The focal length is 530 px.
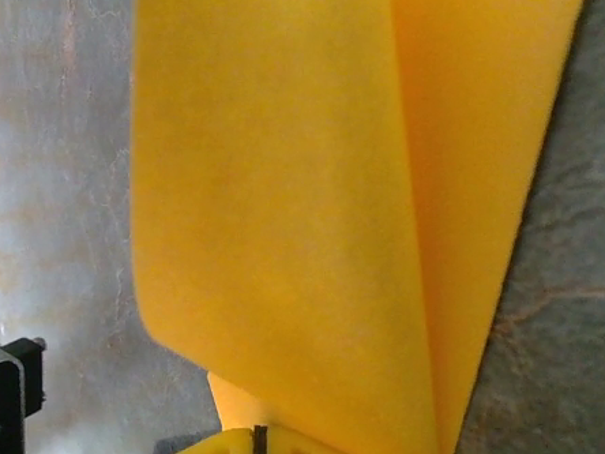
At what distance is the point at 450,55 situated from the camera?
2.17 inches

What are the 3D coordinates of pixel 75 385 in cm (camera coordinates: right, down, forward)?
(-11.1, 7.7, 24.9)

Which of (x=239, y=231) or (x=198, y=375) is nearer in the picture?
(x=239, y=231)

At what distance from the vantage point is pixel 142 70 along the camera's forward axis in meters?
0.087

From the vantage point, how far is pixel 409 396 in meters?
0.066

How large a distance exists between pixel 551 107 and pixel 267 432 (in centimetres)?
6.3

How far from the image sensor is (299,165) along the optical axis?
69 millimetres

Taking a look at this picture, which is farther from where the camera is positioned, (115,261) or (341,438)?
(115,261)

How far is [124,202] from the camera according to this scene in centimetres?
14.4

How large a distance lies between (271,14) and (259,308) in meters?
0.041

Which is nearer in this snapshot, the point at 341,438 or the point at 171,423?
the point at 341,438

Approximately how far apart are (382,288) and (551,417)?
2.2 cm

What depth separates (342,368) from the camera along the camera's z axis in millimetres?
71

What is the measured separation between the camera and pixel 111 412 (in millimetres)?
202

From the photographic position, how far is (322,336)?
0.238ft

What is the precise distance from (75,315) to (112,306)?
2.32 inches

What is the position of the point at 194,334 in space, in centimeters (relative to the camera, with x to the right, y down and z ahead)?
(-1.9, 1.9, 9.2)
